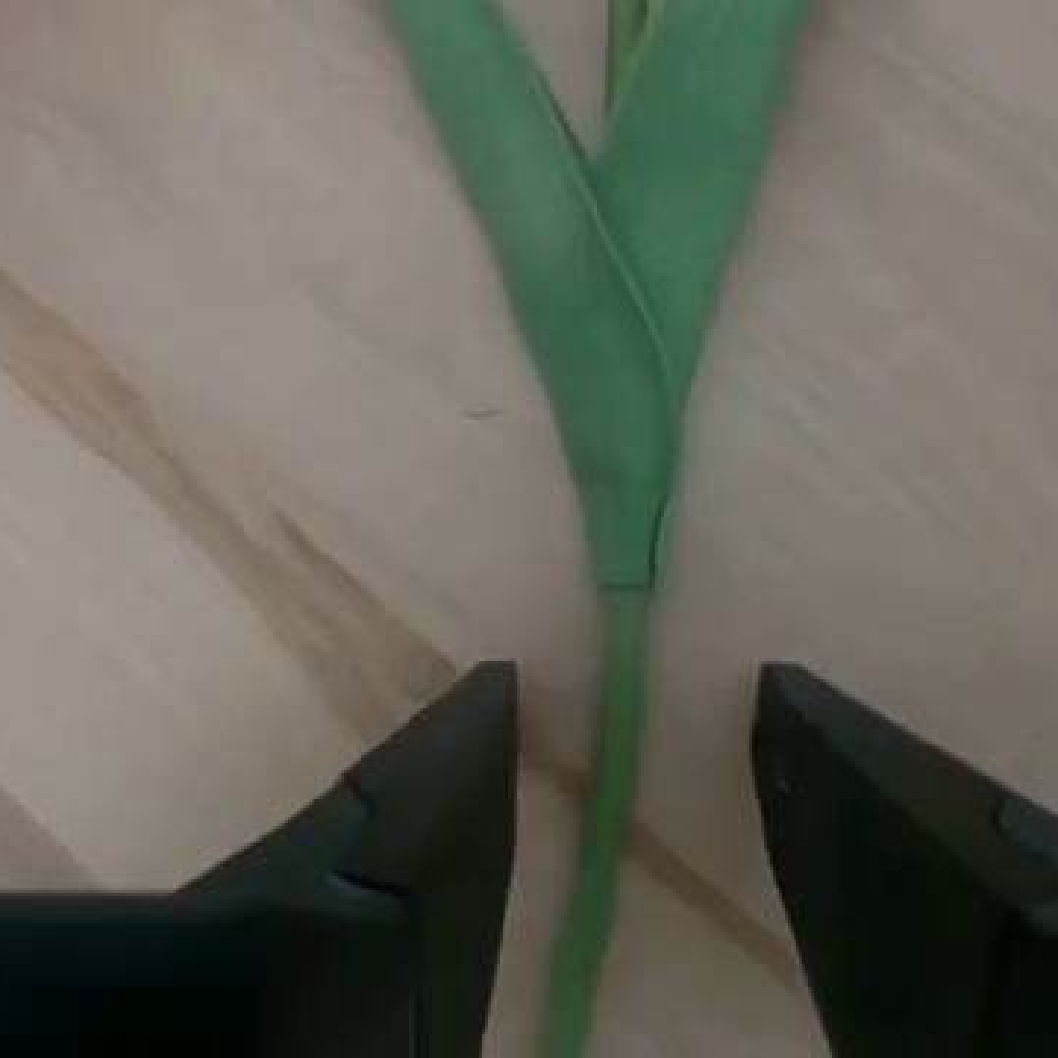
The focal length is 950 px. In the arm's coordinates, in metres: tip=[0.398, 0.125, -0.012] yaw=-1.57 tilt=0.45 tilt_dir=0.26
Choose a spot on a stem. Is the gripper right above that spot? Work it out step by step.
Stem: pixel (624, 601)
Going straight down, the gripper lands at: (646, 693)
Error right in the picture ≈ -0.002 m
Error up in the picture ≈ 0.010 m
Picture right, in the arm's axes = (cos(yaw), sin(yaw)) = (cos(-1.57), sin(-1.57)) = (0.001, -1.000)
Picture up, in the arm's axes = (-sin(yaw), cos(yaw)) = (1.000, 0.001)
Move = error right × picture right + error up × picture up = -0.002 × (0.001, -1.000) + 0.010 × (1.000, 0.001) = (0.010, 0.002) m
Target = tip + move = (0.398, 0.125) + (0.010, 0.002) = (0.408, 0.127) m
Distance to move = √(0.010² + 0.002²) = 0.010 m
Lined up (within 0.02 m)? 0.010 < 0.02, so yes
